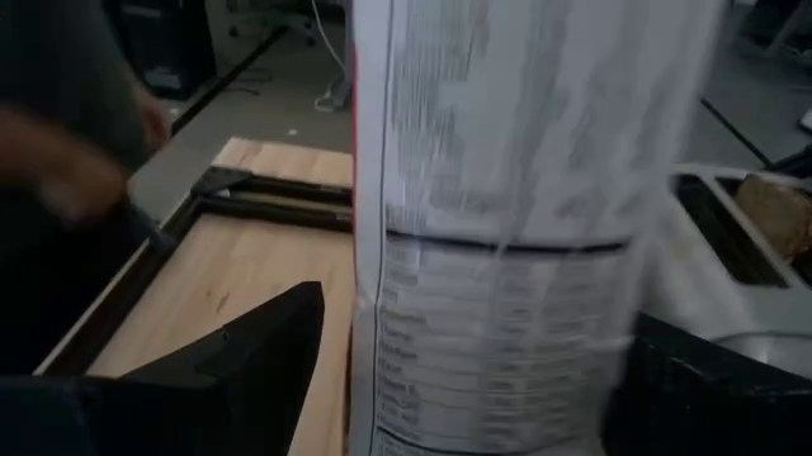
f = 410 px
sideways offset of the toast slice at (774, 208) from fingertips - 29.2 centimeters to the right
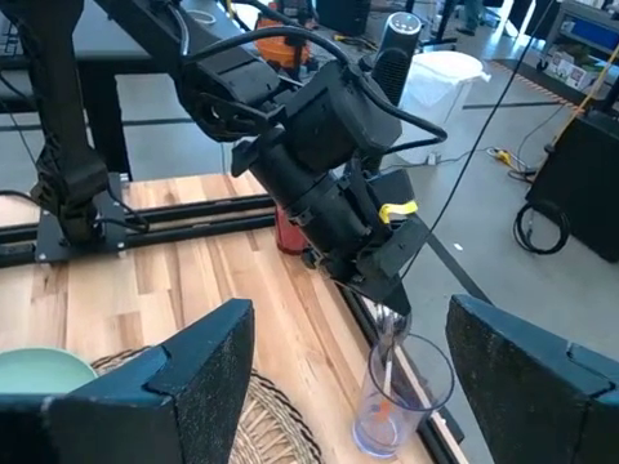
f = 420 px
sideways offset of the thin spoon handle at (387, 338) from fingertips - 6.3 centimeters to the right
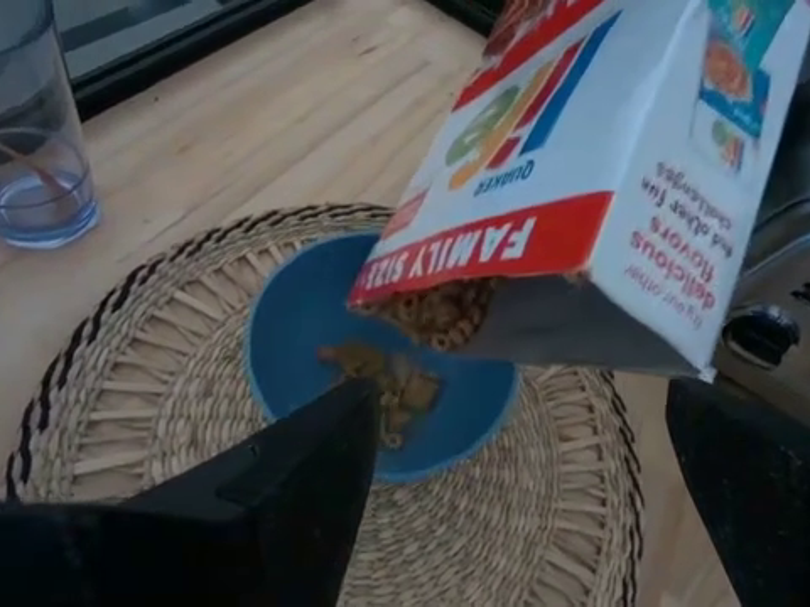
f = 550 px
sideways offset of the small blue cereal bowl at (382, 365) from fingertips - 7.4 centimeters to the left
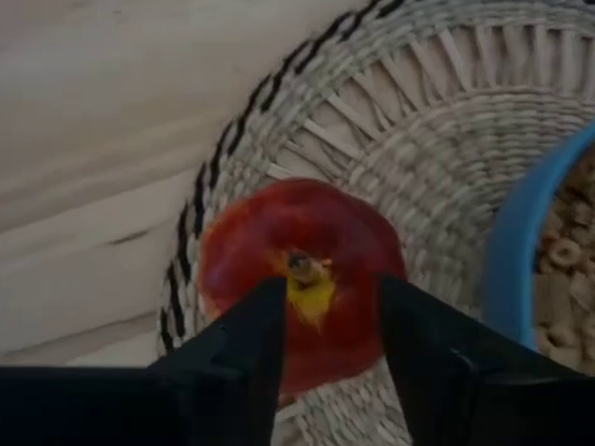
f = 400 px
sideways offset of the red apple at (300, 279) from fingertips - 1.1 centimeters to the left
